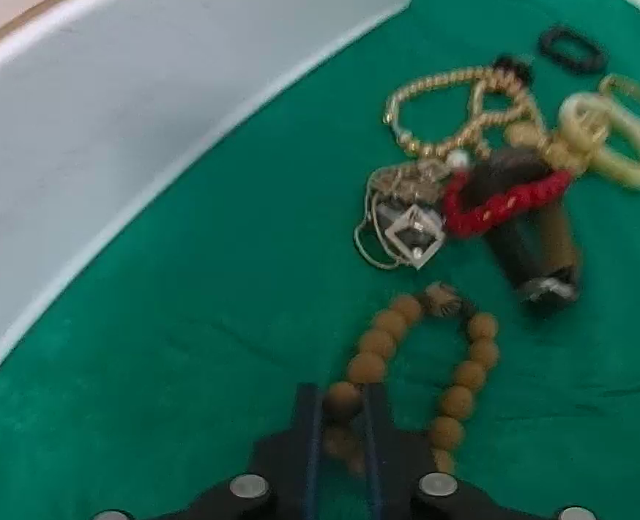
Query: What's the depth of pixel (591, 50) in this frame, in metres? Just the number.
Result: 0.31
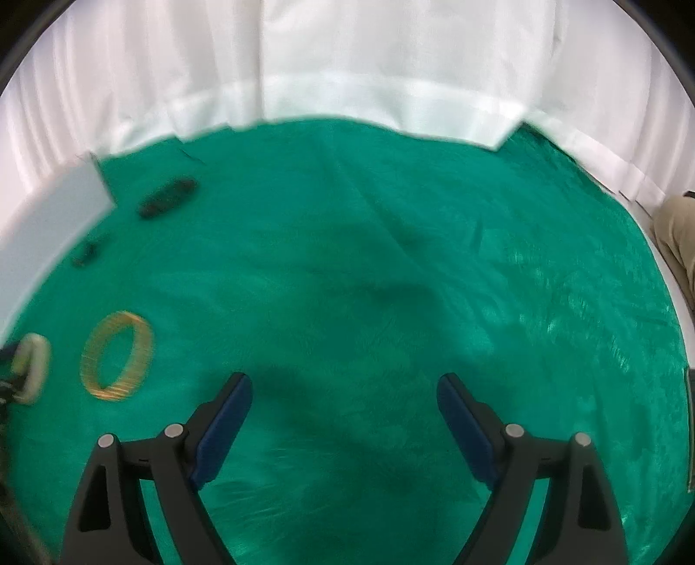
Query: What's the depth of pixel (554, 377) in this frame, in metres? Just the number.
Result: 0.12
